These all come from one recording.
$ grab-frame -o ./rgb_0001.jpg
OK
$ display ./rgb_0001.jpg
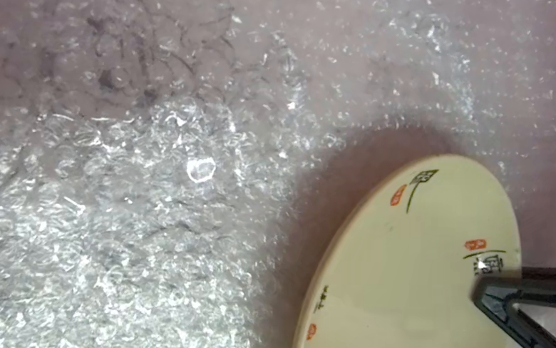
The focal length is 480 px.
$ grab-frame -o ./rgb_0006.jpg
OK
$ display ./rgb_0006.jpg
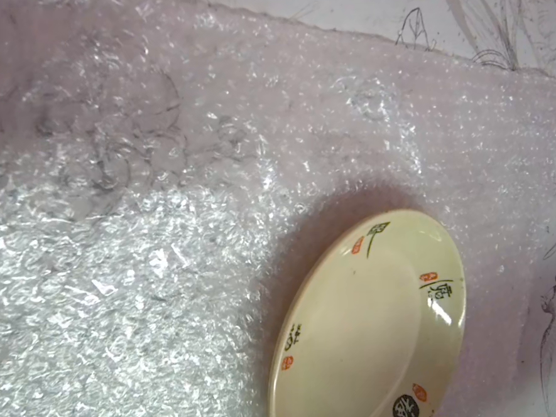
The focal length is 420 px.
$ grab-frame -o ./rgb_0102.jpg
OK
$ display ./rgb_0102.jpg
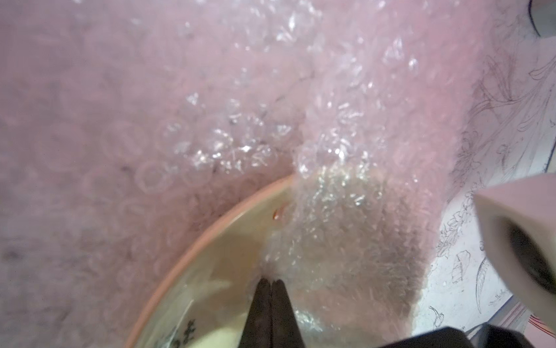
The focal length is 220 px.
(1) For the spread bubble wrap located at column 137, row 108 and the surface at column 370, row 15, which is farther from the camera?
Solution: surface at column 370, row 15
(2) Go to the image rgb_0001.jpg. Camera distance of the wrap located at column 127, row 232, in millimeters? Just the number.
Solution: 164
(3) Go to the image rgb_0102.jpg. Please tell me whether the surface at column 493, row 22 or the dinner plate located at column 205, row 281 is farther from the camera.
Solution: surface at column 493, row 22
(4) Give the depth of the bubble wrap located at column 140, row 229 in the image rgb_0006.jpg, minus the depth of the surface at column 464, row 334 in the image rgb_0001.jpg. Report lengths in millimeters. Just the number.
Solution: -127
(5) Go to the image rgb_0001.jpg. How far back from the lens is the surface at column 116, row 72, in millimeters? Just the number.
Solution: 150
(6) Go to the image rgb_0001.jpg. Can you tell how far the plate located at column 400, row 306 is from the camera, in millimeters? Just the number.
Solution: 258
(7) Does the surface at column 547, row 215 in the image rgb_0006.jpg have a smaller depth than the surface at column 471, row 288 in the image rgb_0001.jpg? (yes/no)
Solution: no
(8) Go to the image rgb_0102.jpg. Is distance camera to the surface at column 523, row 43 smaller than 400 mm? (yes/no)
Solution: yes
